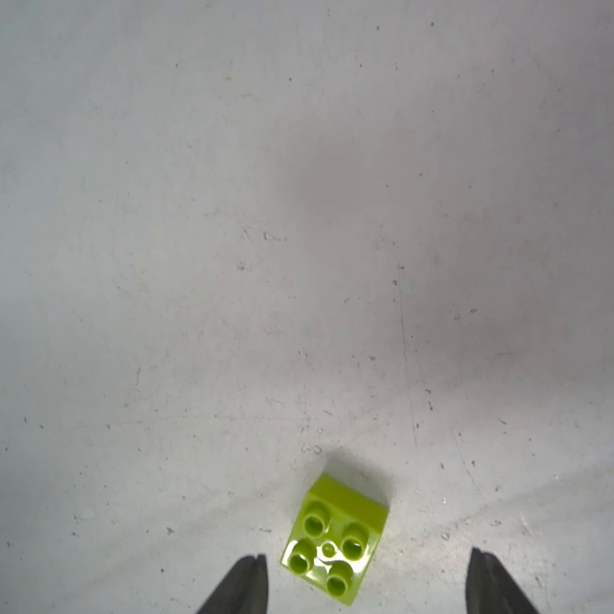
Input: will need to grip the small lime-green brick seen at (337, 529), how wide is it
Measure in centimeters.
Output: 3.0 centimeters
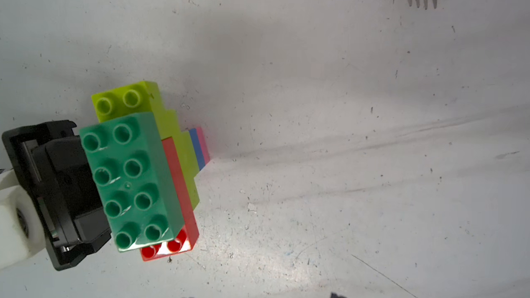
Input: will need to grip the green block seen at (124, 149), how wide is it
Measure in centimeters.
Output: 3.7 centimeters
